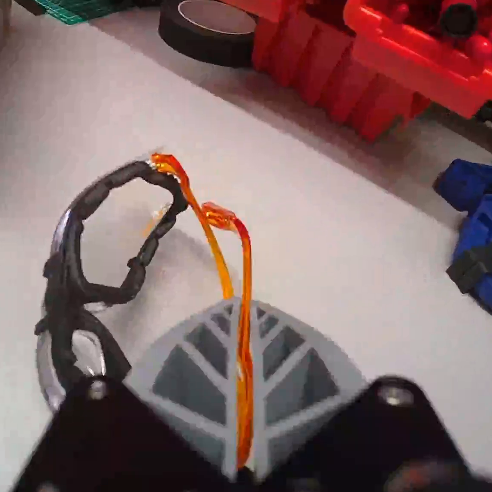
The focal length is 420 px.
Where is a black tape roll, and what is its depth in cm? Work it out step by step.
Position in the image: (207, 29)
Edge pixels: (160, 12), (252, 47)
Apparent size = √((252 - 160)² + (47 - 12)²) = 98 px
Physical size ≈ 9.3 cm
Distance from the camera = focal length × physical size / apparent size = 420 × 9.3 / 98 = 39.9 cm
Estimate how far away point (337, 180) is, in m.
0.300
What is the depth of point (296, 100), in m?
0.370
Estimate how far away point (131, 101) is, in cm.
30.7
